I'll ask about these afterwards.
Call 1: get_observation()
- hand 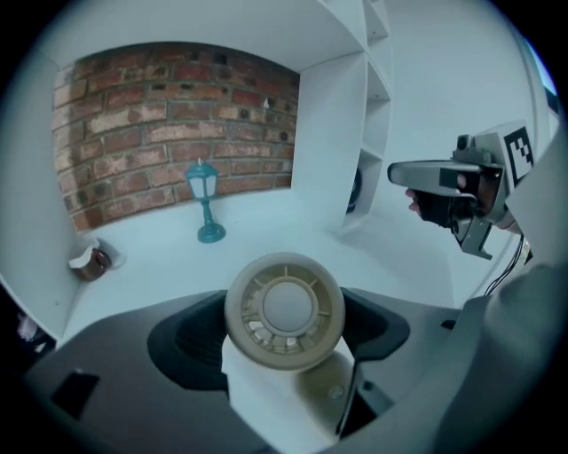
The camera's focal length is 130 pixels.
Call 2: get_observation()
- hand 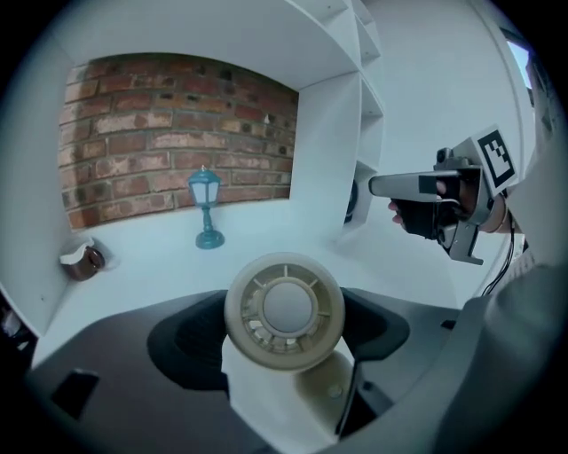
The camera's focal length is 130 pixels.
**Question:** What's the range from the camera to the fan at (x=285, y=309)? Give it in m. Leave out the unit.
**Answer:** 0.081

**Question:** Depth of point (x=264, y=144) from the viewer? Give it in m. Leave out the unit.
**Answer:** 0.473

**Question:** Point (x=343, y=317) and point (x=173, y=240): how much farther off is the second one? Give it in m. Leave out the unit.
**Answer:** 0.220

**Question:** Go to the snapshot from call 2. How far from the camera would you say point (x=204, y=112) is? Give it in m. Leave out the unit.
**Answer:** 0.299

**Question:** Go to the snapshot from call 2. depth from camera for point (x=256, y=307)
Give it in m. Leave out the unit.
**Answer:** 0.078

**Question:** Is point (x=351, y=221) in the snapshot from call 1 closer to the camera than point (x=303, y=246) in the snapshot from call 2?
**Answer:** no

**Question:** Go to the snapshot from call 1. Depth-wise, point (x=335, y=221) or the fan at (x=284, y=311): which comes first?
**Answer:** fan at (x=284, y=311)

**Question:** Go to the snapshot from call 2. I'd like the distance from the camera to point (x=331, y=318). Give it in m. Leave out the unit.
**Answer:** 0.078

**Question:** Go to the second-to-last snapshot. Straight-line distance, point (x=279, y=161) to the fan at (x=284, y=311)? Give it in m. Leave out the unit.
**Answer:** 0.567

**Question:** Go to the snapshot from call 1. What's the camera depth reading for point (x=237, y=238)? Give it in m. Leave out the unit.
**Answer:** 0.350

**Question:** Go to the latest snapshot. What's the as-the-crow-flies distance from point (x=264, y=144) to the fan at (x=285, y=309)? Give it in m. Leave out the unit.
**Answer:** 0.549

